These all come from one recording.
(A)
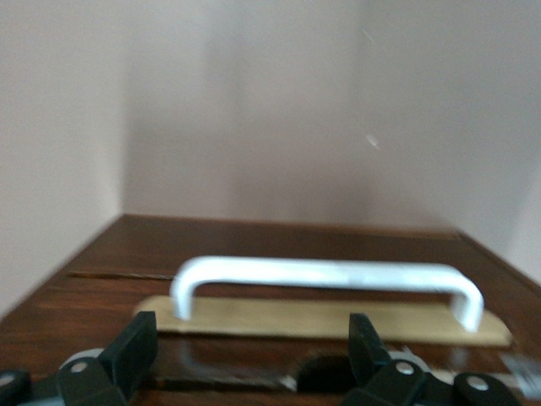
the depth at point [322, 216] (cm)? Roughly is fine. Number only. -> 33
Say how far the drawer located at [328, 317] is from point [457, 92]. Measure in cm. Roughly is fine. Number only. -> 24
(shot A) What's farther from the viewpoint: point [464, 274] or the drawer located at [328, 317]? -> point [464, 274]
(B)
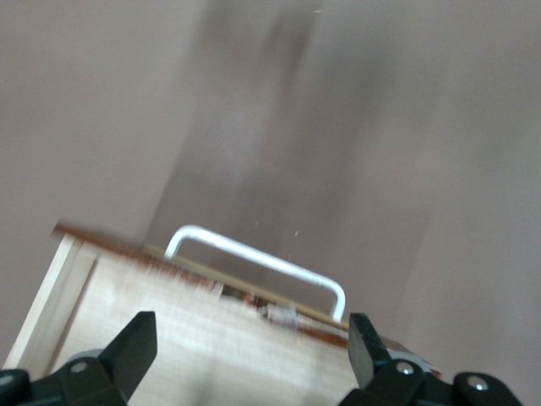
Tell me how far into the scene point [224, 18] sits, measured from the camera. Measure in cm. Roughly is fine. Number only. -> 46
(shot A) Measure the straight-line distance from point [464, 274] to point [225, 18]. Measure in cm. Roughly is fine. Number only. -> 28
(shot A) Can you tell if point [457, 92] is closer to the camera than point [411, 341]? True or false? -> false
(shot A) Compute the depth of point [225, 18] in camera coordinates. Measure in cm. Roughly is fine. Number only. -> 27
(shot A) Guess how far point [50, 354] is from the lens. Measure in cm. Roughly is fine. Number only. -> 15
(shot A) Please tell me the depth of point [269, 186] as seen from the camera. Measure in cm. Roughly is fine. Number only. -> 31
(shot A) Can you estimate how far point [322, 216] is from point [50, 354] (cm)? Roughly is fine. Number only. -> 24
